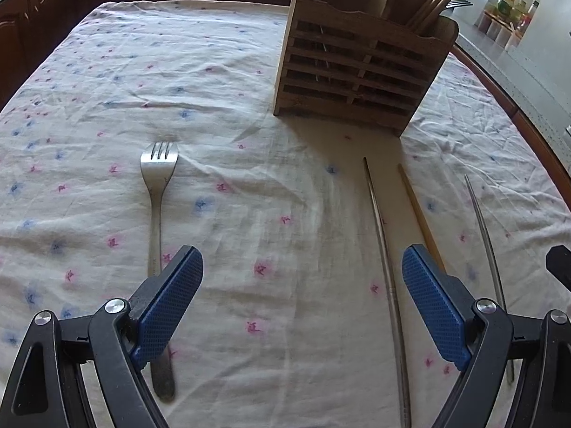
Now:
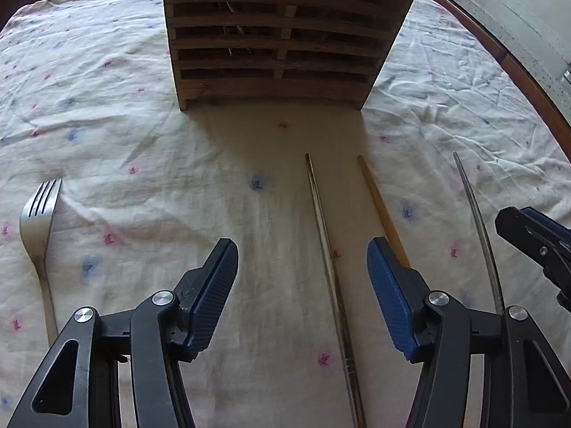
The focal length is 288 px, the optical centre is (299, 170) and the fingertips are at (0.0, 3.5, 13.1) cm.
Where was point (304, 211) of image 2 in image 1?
[362, 191]
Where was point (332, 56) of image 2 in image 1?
[387, 94]
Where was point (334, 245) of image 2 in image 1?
[382, 216]
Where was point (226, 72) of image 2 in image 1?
[314, 93]
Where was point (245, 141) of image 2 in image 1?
[322, 142]
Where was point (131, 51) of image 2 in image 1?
[228, 64]
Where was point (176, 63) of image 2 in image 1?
[283, 78]
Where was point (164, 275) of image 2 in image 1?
[266, 217]
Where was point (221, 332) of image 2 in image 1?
[306, 259]
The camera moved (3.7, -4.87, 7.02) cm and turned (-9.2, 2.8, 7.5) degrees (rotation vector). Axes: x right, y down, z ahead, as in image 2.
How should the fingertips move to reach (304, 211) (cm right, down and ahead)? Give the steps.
Same point in image 1: (362, 191)
Lens distortion: small
Without the rotation = (362, 191) rotated by (9.2, -2.8, -7.5) degrees = (347, 137)
Parallax in y = 137 - 211 = -74 px
Pixels from centre = 137 - 170 = -33 px
Depth = (focal length * move down - pixels from centre * move ahead) / parallax = (288 * (-4.87) - (-33) * 7.02) / (-74) = (-1402.56 - (-231.66)) / (-74) = -1170.9 / (-74) = 15.8 cm
Right of the camera = (x - centre x) * depth / focal length = (304 - 299) * 15.8 / 288 = 0.3 cm
Down from the camera = (y - centre y) * depth / focal length = (211 - 170) * 15.8 / 288 = 2.2 cm
Offset = (right, down, depth) - fingertips = (0.3, 2.2, 15.8) - (0.0, 3.5, 13.1) = (0.3, -1.3, 2.7) cm
Between the fingers? no
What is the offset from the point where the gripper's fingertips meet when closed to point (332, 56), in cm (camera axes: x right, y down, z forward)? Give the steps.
Same point in image 1: (387, 94)
Lens distortion: too large to triangulate
Depth ~ 17.8 cm
Right of the camera ~ 2.2 cm
Down from the camera ~ -7.4 cm
Offset = (right, down, depth) - fingertips = (2.2, -7.4, 17.8) - (0.0, 3.5, 13.1) = (2.2, -10.9, 4.7) cm
Between the fingers? no
